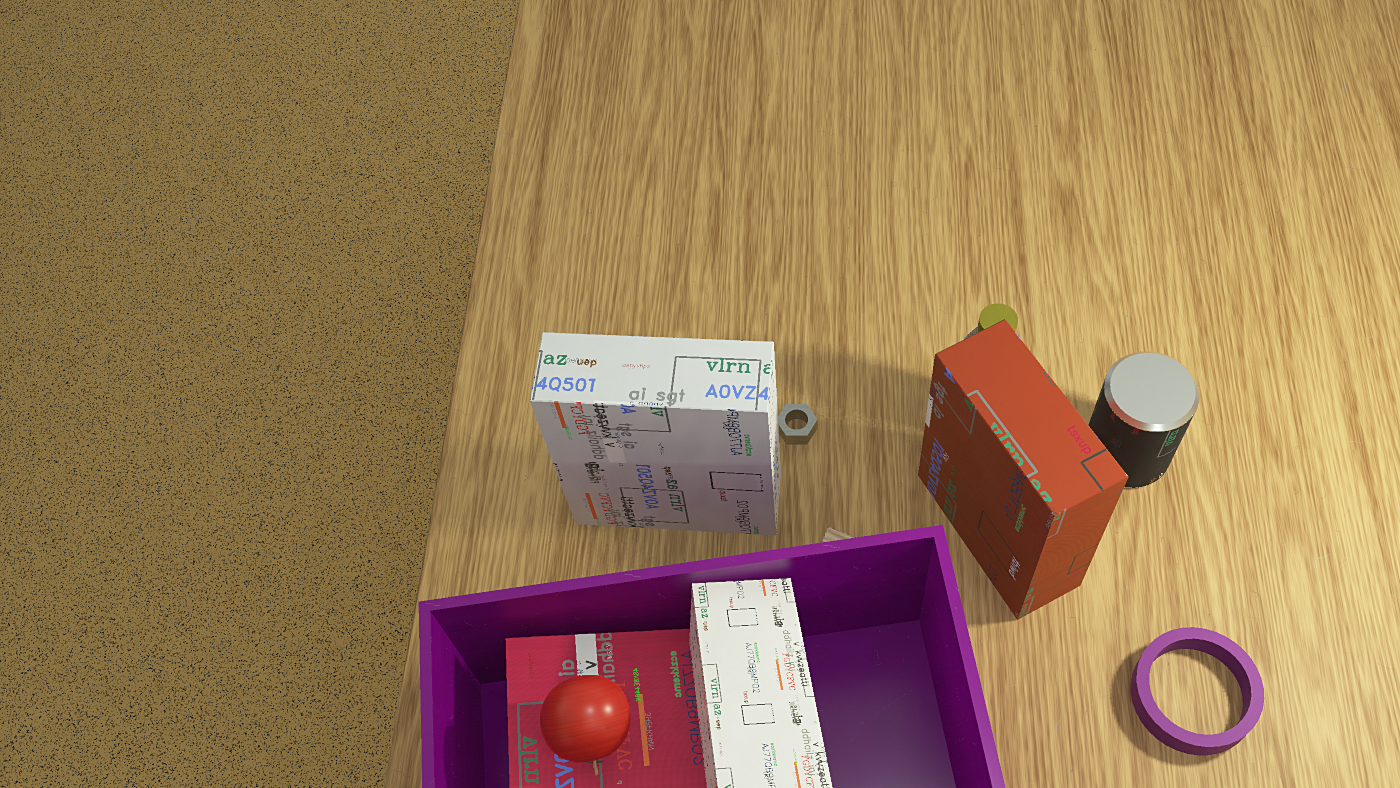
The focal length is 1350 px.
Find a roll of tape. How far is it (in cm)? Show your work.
Pixel: (1229, 659)
Opposite edges: (1152, 734), (1240, 647)
Size in the image = sqrt((1240 - 1152)^2 + (734 - 647)^2) = 124 px
Real size ≈ 10.0 cm
Distance from the camera = focal length * real size / size in the image = 1350 * 10.0 / 124 = 108.9 cm
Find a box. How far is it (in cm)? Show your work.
Pixel: (662, 430)
Opposite edges: (540, 429), (778, 438)
Size in the image = sqrt((778 - 540)^2 + (438 - 429)^2) = 238 px
Real size ≈ 18.1 cm
Distance from the camera = focal length * real size / size in the image = 1350 * 18.1 / 238 = 102.7 cm
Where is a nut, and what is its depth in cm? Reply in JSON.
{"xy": [797, 414], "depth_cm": 120.6}
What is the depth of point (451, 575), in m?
1.162
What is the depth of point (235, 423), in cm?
236.1
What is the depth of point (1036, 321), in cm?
124.5
